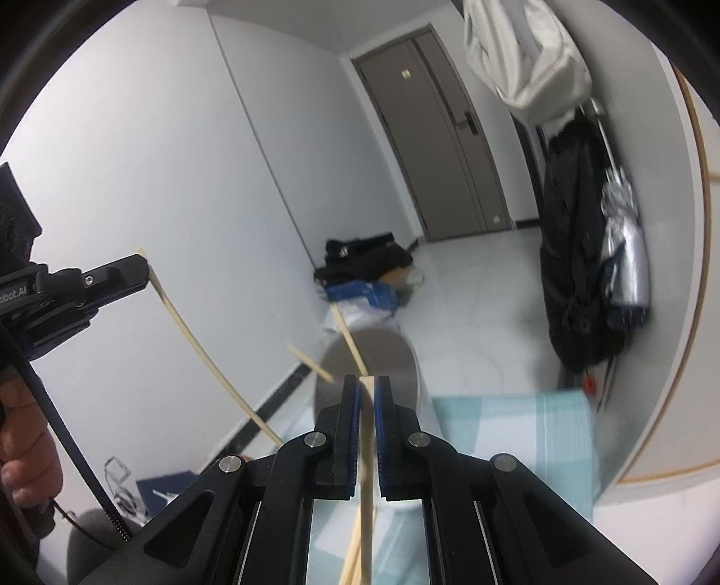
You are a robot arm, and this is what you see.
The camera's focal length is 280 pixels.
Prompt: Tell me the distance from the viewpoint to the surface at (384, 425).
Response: 3.4 in from the camera.

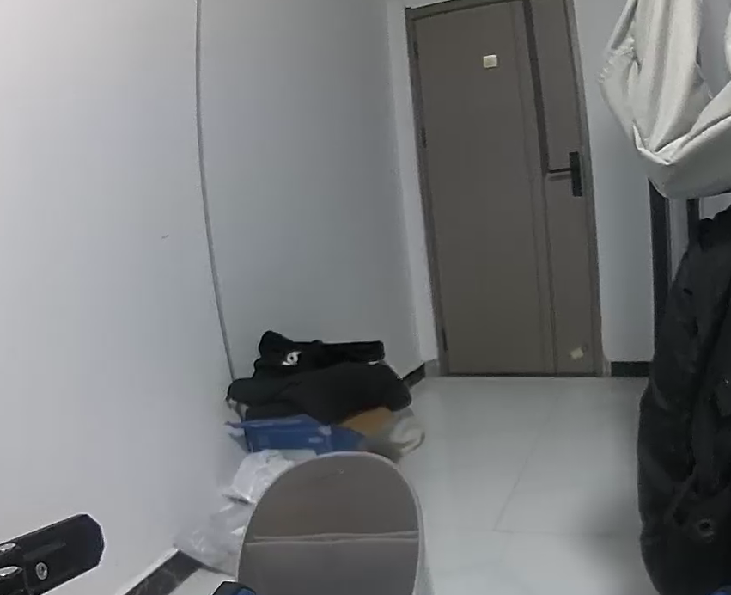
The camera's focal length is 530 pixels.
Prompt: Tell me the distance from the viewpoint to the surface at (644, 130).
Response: 17.5 in from the camera.

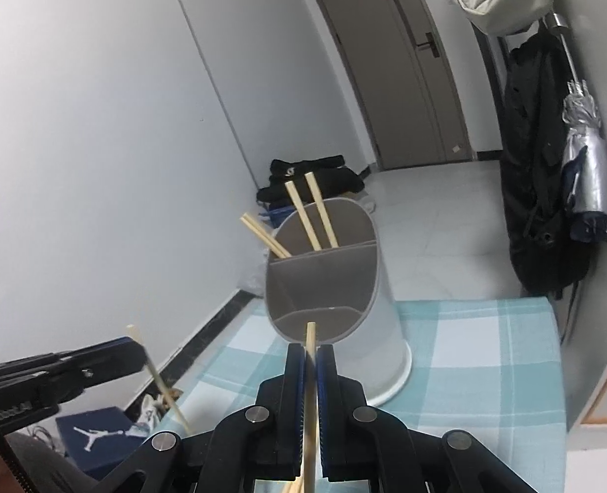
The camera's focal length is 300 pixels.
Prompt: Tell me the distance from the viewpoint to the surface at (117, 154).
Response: 36.8 in from the camera.

